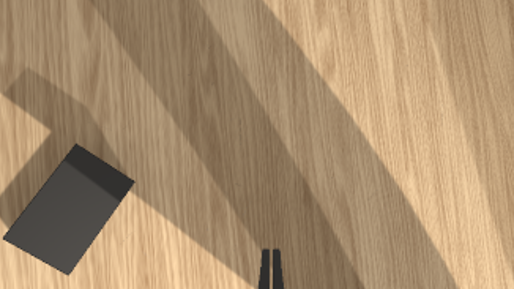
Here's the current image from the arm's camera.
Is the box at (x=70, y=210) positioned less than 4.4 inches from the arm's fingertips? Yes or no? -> No.
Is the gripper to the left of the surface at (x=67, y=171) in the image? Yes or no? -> No.
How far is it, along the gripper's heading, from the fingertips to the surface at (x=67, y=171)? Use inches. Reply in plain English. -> The forward distance from the fingertips along the tool axis to the surface at (x=67, y=171) is 7.9 inches.
